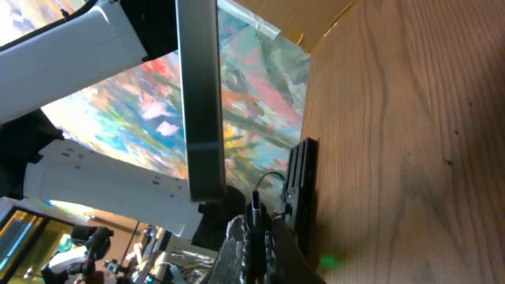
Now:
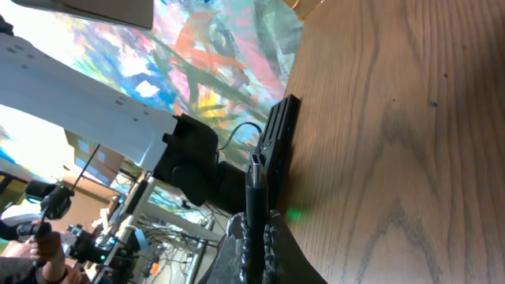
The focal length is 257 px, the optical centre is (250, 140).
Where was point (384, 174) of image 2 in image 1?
[410, 233]
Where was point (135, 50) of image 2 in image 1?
[153, 96]
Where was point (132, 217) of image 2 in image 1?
[165, 253]
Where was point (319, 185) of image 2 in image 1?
[348, 238]
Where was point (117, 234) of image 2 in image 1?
[153, 272]
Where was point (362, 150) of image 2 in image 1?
[385, 204]
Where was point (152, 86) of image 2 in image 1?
[172, 125]
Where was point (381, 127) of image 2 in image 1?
[400, 181]
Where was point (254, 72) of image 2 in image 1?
[268, 104]
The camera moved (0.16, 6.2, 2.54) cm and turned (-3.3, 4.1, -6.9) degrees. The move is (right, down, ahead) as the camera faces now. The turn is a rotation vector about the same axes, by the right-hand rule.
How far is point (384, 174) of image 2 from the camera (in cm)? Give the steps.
Match in image 1: (410, 233)
Lens distortion: small
Without the rotation = (410, 233) rotated by (3.3, -4.1, 6.9) degrees = (372, 230)
Parallax in y = 230 − 174 = 56 px
Pixels from centre = 230 − 140 = 90 px
Depth = (focal length × move down − pixels from centre × move ahead) ÷ parallax = (257 × 6.2 − 90 × 2.54) ÷ 56 = (1593.4 − 228.6) ÷ 56 = 1364.8 ÷ 56 = 24.4 cm
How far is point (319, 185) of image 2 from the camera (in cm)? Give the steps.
Match in image 1: (348, 238)
Lens distortion: small
Without the rotation = (348, 238) rotated by (3.3, -4.1, 6.9) degrees = (315, 229)
Parallax in y = 229 − 185 = 44 px
Pixels from centre = 229 − 140 = 89 px
Depth = (focal length × move down − pixels from centre × move ahead) ÷ parallax = (257 × 6.2 − 89 × 2.54) ÷ 44 = (1593.4 − 226.06) ÷ 44 = 1367.34 ÷ 44 = 31.1 cm
